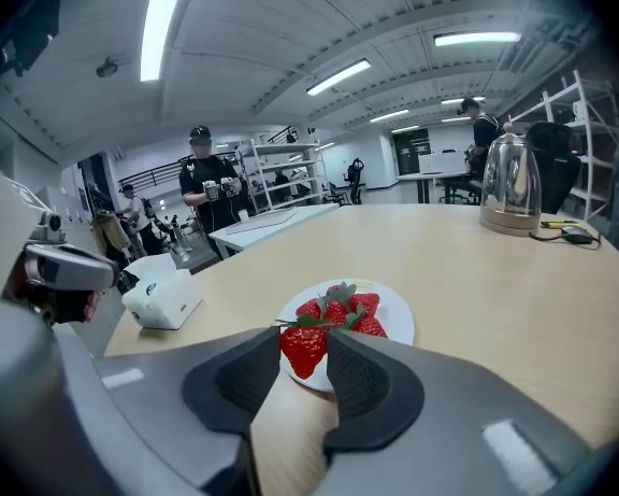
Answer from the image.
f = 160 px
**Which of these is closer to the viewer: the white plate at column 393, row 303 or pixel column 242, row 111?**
white plate at column 393, row 303

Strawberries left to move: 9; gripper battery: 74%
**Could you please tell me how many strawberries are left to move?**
9 strawberries

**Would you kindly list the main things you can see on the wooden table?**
Strawberries, a plate, a kettle and a white box-like object.

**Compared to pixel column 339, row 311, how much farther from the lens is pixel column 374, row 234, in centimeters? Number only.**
24.1

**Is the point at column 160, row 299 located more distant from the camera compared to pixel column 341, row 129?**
Nope.

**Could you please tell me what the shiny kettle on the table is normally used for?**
It is normally used for boiling water.

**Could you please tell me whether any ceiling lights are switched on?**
Yes, several ceiling lights are switched on.

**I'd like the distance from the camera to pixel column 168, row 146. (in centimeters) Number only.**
376.3

